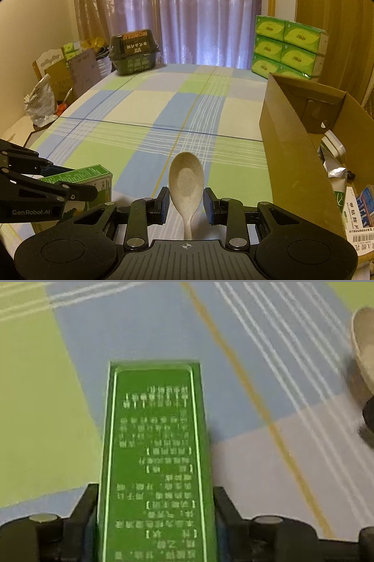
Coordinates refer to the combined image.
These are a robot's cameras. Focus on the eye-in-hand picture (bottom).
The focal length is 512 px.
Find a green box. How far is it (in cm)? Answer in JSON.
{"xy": [155, 477], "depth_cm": 12.9}
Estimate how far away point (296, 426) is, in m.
0.218
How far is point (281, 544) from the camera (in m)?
0.093
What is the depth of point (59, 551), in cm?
10.5
